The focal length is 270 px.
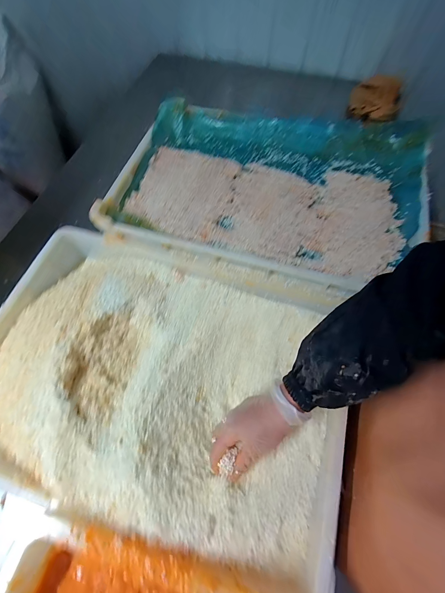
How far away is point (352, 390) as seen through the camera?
0.334 metres

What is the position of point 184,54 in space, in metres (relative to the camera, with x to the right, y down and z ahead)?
(-0.269, -1.702, 1.843)

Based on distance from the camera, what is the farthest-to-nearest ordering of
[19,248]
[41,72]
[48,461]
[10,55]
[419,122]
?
[41,72], [10,55], [19,248], [419,122], [48,461]

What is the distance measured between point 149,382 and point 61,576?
0.274m

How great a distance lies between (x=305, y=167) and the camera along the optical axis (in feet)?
2.339

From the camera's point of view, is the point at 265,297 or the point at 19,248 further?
the point at 19,248

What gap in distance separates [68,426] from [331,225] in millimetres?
587

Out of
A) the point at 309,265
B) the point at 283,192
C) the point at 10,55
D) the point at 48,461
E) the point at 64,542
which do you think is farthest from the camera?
the point at 10,55

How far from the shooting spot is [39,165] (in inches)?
87.43

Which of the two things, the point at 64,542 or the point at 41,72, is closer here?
the point at 64,542

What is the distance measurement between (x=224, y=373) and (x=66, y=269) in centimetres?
40.4

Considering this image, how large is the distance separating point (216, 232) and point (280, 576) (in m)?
0.527

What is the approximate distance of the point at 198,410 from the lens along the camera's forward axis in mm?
475

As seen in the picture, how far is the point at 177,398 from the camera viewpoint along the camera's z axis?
465 millimetres

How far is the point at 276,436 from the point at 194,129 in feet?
2.470

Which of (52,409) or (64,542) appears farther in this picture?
(52,409)

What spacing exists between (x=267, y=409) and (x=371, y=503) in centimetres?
16.8

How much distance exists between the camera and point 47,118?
79.24 inches

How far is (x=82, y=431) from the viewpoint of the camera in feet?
1.315

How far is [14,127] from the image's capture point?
1856 mm

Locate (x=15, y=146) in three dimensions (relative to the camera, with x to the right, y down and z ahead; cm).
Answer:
(-159.7, -115.9, 199.9)

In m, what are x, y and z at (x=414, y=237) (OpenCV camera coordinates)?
(0.365, -0.114, 0.526)

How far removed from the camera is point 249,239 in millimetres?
532
